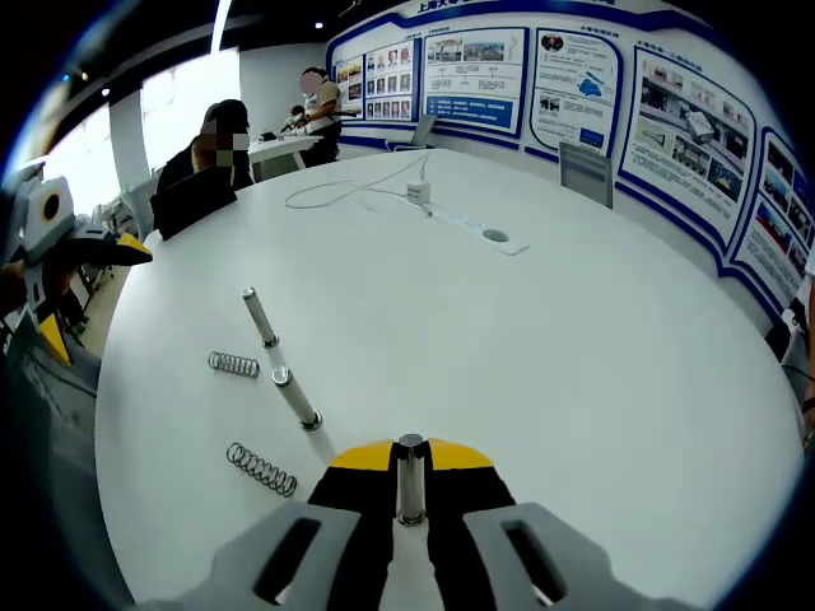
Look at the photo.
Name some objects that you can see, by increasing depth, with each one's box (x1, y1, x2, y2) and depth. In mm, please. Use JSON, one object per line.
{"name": "metal coil spring", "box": [227, 442, 298, 498], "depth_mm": 129}
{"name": "metal coil spring", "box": [208, 351, 260, 378], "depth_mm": 194}
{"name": "white power strip", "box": [427, 204, 528, 256], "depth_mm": 357}
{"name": "white power adapter", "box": [408, 182, 430, 215], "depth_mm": 434}
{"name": "gray chair", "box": [559, 143, 613, 209], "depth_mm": 985}
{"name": "gray chair", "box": [386, 115, 437, 151], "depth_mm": 2220}

